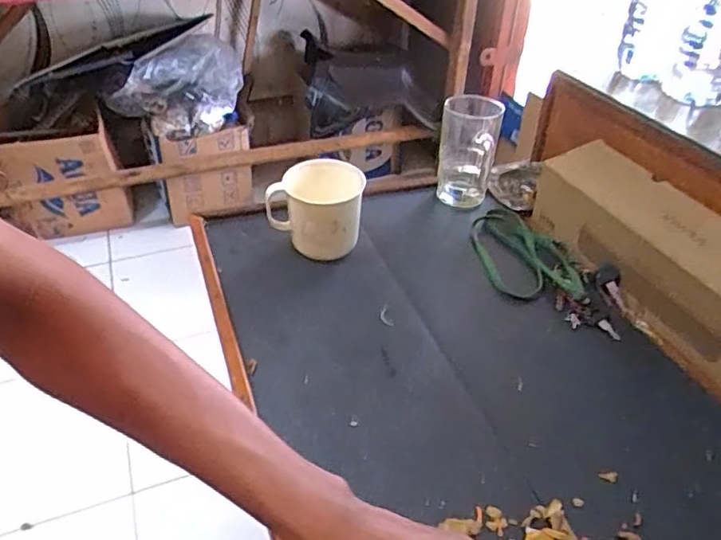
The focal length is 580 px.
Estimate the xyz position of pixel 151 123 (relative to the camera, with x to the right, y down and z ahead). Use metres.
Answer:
(-0.601, -0.424, 1.686)

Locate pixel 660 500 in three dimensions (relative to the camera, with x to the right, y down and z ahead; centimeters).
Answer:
(23.6, 18.1, 45.9)

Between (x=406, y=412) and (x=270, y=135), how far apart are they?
1.67m

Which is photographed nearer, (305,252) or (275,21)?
(305,252)

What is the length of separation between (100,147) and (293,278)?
122.2cm

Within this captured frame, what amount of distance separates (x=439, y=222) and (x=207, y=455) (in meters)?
0.48

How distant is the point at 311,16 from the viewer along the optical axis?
6.242 feet

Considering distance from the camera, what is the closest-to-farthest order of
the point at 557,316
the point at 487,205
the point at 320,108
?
the point at 557,316 → the point at 487,205 → the point at 320,108

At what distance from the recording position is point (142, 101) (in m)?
1.67

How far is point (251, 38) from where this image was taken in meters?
1.89

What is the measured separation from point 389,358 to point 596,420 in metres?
0.19

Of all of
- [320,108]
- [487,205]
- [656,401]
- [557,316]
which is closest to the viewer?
[656,401]

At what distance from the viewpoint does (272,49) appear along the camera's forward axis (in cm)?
192.2

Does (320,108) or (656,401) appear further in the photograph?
(320,108)

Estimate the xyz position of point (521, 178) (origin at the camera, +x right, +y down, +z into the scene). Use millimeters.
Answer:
(222, -126, 806)

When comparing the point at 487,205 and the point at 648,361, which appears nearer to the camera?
the point at 648,361

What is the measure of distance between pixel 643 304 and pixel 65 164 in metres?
1.55

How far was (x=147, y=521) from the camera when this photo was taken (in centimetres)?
108.8

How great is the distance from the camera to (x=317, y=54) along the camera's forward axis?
1.92 m

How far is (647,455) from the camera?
487 millimetres

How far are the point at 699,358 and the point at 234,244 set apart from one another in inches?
20.25

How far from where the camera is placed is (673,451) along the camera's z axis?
1.603 feet

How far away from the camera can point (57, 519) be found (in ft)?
3.56
